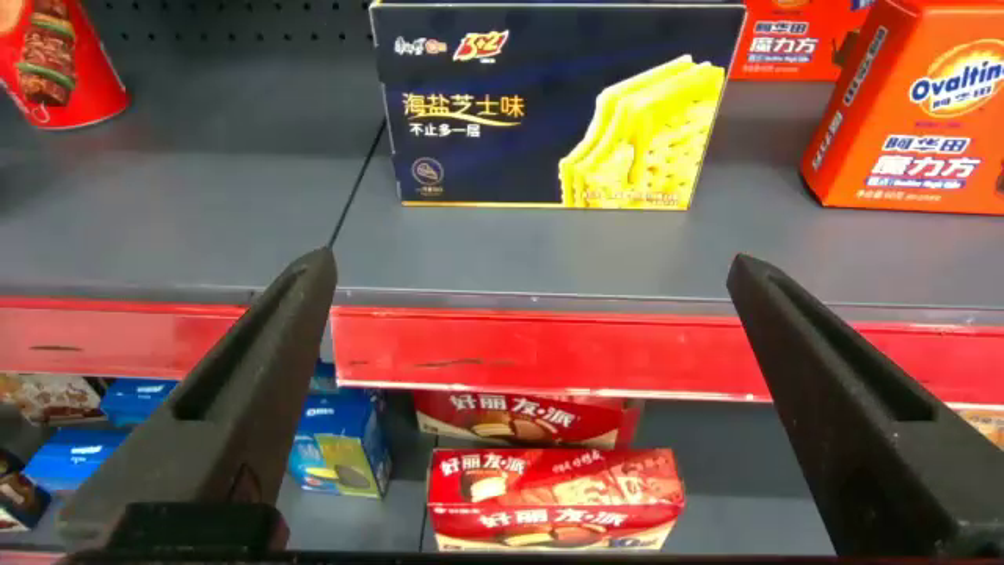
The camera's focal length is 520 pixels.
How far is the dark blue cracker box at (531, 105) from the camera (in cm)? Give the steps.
Physical span ≈ 16.7 cm
Edges: (383, 105), (719, 105)
Span in the image = 719 - 383 = 336 px
Depth = focal length × physical span / span in the image = 520 × 16.7 / 336 = 25.8 cm
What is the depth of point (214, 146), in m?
0.357
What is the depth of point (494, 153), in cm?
27.5
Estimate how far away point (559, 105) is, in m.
0.256
